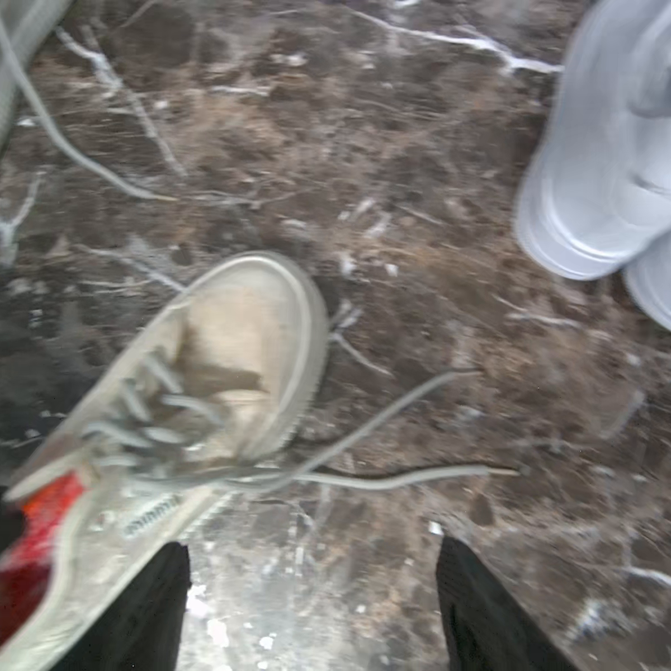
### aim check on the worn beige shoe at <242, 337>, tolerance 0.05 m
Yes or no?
Yes.

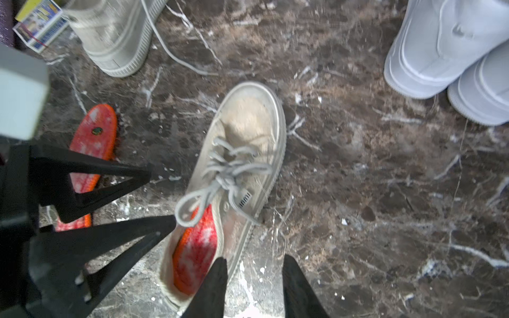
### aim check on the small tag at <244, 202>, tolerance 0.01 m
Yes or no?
No.

